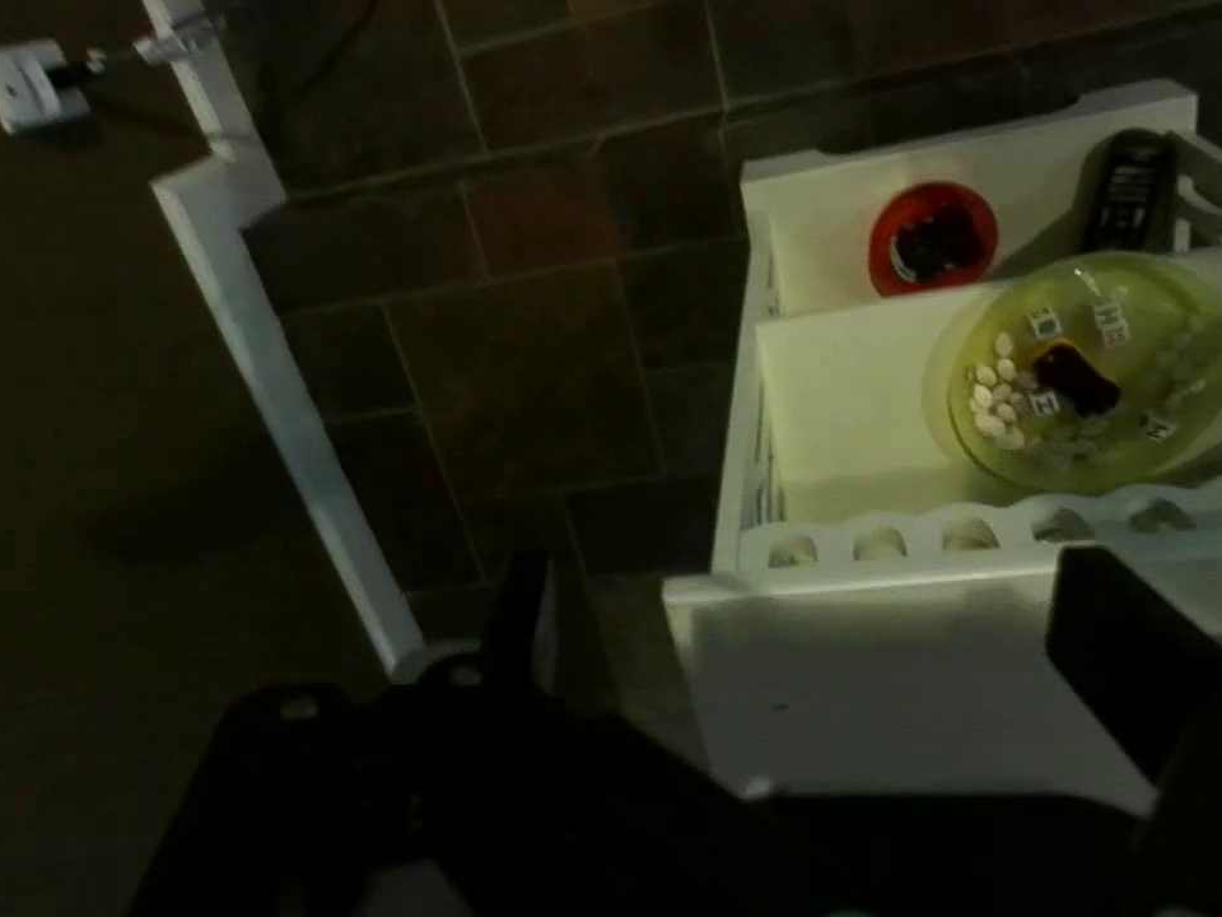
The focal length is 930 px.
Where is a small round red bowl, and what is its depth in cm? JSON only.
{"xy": [937, 192], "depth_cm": 88.1}
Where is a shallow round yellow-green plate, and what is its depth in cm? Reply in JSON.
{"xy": [1162, 287], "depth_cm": 60.3}
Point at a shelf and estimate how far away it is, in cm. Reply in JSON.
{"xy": [894, 696], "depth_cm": 40.7}
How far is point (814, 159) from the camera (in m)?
0.97
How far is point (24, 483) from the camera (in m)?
0.88
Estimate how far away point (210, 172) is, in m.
1.14
